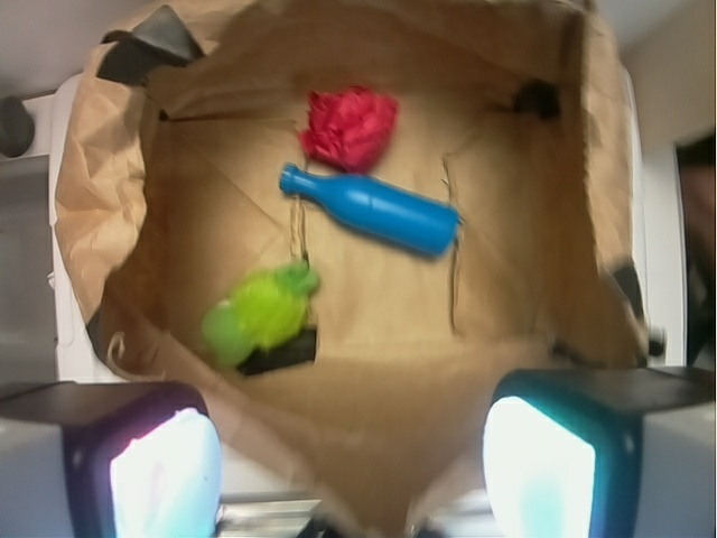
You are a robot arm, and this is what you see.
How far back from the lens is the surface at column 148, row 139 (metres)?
0.221
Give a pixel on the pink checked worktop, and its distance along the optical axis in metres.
Pink checked worktop not visible
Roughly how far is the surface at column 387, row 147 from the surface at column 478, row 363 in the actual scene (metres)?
0.153
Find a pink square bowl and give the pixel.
No pink square bowl in this image
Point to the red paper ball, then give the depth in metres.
column 351, row 127, 0.209 m
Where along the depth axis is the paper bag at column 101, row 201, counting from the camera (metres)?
0.139
